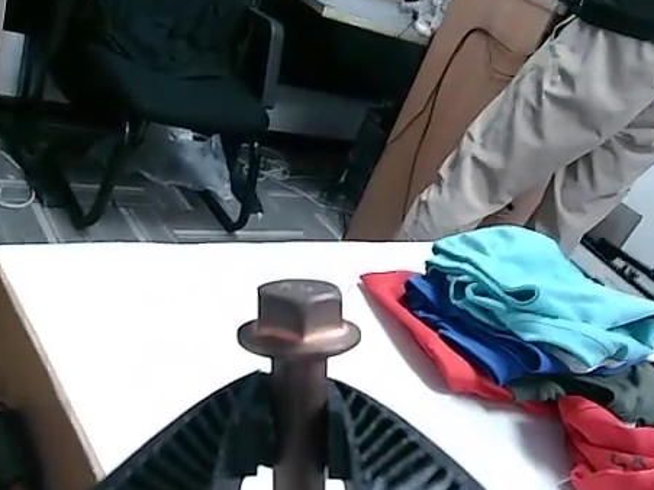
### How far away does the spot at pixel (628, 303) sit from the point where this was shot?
~55.8 cm.

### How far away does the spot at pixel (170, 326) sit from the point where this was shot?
~43.0 cm.

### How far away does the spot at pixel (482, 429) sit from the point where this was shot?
~45.3 cm.

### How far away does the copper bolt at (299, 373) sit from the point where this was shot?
~12.1 cm.

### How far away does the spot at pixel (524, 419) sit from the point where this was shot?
~48.3 cm.

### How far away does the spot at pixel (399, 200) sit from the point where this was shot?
~211.3 cm.

